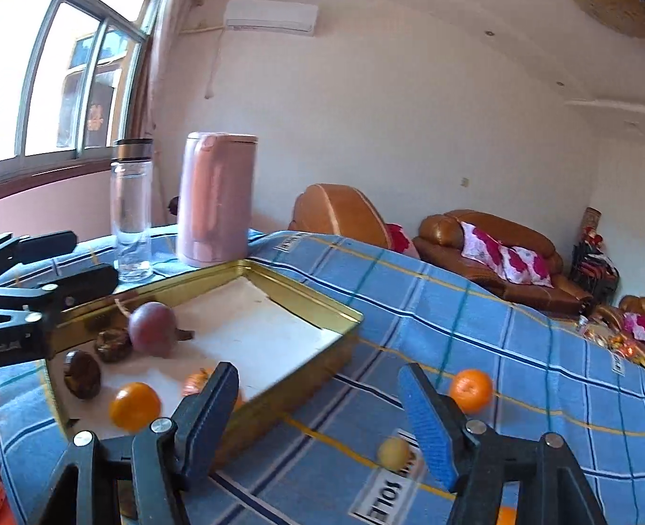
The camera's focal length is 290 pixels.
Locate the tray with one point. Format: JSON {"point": [309, 292]}
